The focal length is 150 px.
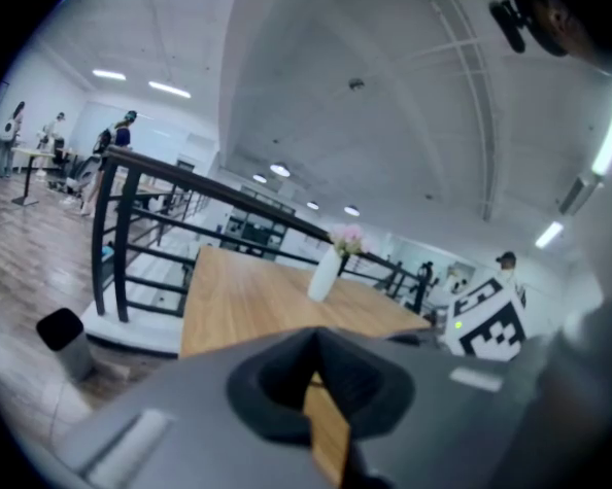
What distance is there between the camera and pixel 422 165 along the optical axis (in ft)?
9.326

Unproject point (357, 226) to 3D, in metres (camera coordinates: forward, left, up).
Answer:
(0.502, -0.171, 0.060)

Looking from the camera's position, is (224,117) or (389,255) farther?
(389,255)

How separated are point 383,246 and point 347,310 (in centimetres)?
558.7

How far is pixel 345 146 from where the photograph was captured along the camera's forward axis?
343.0 cm

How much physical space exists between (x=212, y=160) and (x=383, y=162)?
181.21 inches

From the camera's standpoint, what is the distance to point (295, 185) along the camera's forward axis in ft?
20.494

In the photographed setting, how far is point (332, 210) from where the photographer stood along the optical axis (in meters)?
6.418

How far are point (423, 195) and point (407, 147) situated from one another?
6.207 feet

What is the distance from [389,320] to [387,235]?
5512 millimetres

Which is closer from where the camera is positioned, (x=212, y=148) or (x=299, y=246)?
(x=212, y=148)

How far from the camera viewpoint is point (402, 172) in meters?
3.427

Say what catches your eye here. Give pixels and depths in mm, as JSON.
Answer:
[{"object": "vase", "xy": [323, 276], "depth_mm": 528}]

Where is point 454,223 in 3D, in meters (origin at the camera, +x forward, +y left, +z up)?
(3.710, -4.695, 0.700)

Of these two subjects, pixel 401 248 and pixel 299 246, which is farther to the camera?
pixel 299 246

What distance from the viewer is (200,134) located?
10.690ft

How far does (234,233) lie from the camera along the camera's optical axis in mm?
6078

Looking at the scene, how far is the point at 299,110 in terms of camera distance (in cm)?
272.1
